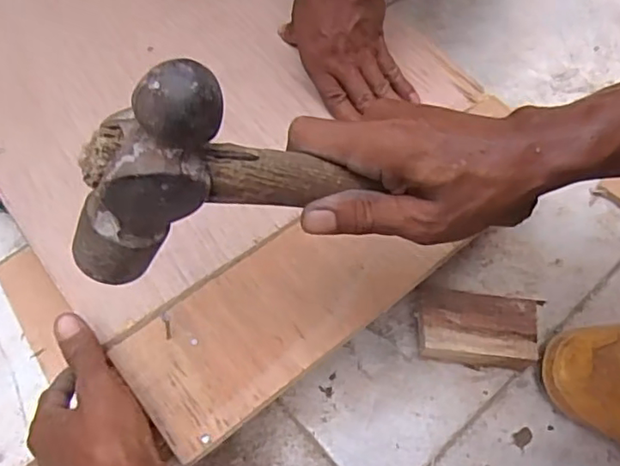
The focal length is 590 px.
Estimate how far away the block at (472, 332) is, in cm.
51.6
